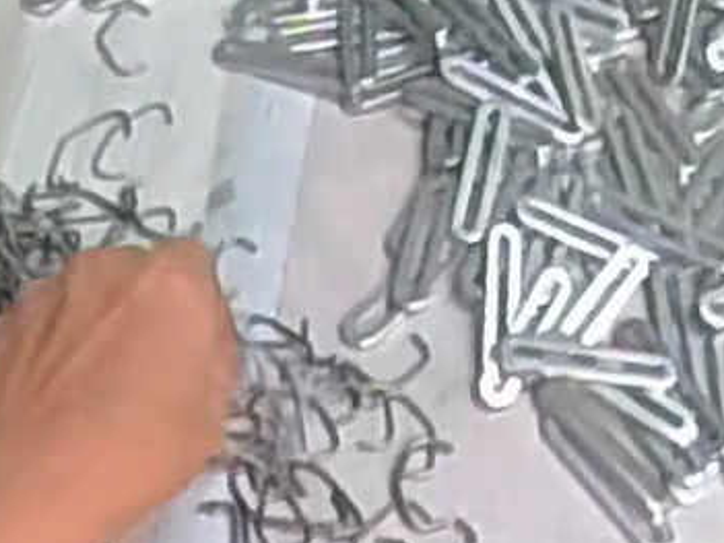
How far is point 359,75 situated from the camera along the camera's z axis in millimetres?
611

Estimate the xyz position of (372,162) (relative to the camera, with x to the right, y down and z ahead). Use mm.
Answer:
(4, -39, 590)

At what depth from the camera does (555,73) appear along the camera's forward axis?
0.614 metres

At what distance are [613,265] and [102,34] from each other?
215mm

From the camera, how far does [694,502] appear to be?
51.4 cm

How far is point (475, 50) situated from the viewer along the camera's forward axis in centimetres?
61.0

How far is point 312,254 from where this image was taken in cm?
56.6

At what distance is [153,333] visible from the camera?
1.432 feet

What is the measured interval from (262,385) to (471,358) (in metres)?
0.071

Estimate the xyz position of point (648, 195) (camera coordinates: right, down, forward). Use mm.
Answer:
(104, -27, 584)

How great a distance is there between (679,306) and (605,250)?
3.2 cm

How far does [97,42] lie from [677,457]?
0.269m

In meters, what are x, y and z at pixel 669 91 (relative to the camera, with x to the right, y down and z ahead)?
(0.117, -0.068, 0.616)

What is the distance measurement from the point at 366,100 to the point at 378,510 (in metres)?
0.171

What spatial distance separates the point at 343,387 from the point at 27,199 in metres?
0.133

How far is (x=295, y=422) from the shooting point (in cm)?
52.0

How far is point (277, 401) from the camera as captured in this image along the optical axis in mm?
521

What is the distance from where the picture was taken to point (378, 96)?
606mm
